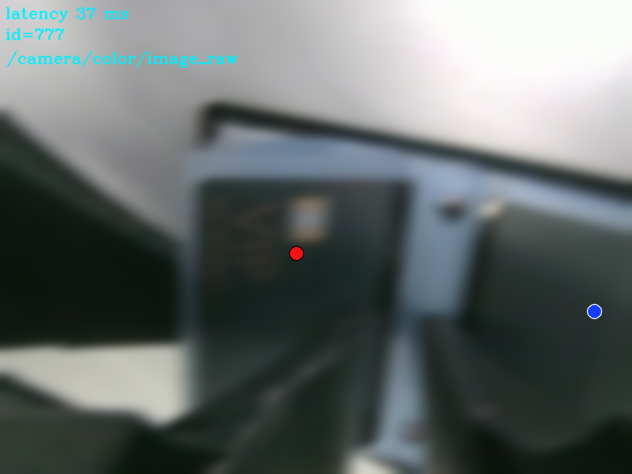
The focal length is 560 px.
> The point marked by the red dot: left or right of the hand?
left
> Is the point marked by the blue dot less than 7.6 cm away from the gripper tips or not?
yes
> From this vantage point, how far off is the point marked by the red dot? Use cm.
13.3 cm
